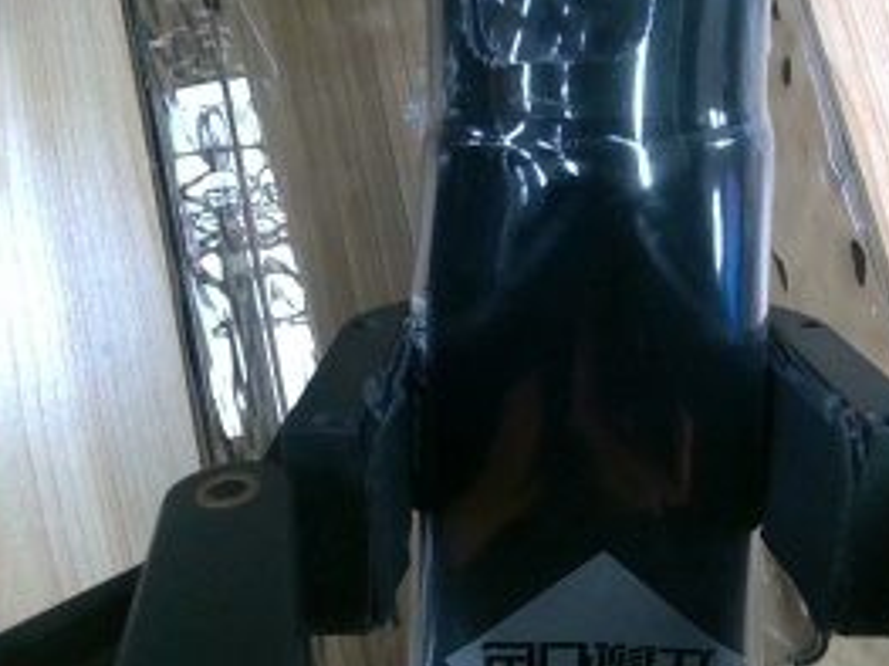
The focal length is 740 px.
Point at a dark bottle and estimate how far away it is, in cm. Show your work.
Pixel: (589, 299)
Edge pixels: (413, 314), (762, 318)
Span in the image = sqrt((762 - 413)^2 + (318 - 314)^2) = 349 px
True span: about 4.1 cm
Distance = focal length * true span / span in the image = 740 * 4.1 / 349 = 8.7 cm
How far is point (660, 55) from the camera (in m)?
0.079
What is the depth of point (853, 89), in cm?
25.3
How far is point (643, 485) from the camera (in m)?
0.083
